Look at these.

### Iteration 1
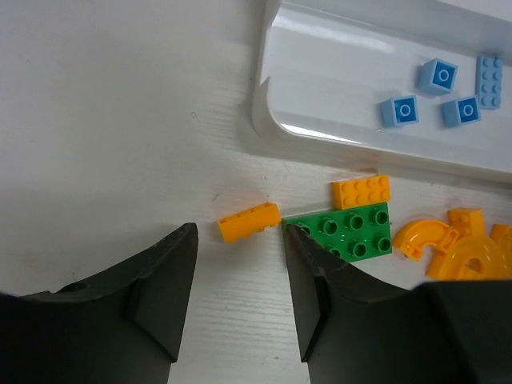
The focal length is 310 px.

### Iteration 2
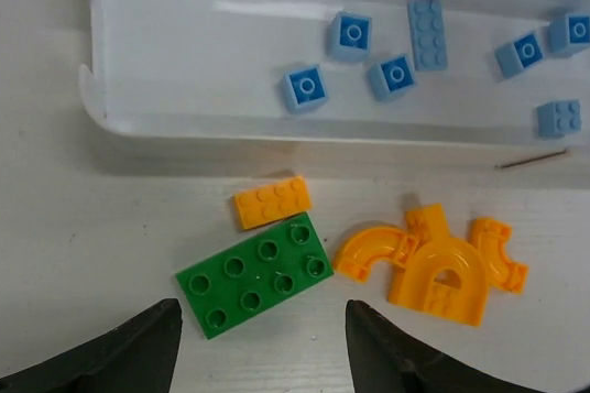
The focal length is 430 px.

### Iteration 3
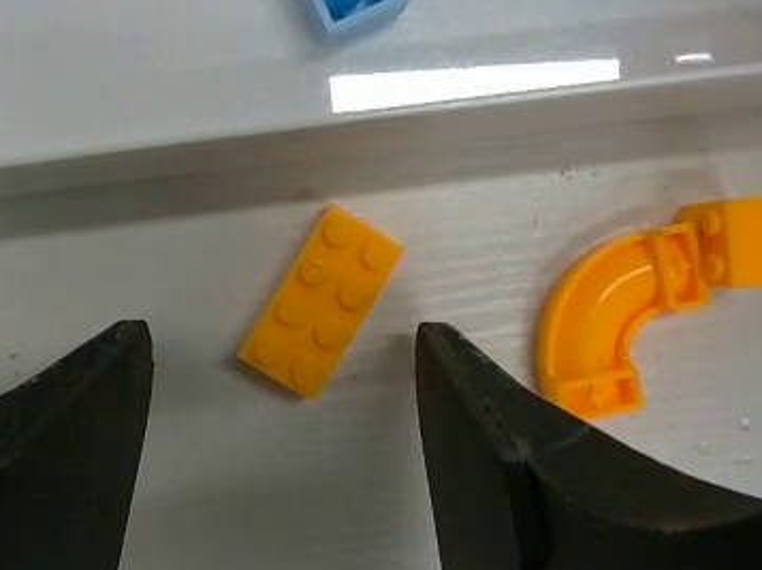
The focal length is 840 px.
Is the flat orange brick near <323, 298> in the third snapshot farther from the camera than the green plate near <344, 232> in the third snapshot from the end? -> No
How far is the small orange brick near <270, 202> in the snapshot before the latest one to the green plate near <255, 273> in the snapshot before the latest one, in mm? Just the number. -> 31
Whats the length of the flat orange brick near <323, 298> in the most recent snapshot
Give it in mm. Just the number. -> 32
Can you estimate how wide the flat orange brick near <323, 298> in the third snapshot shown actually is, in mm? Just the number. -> 16
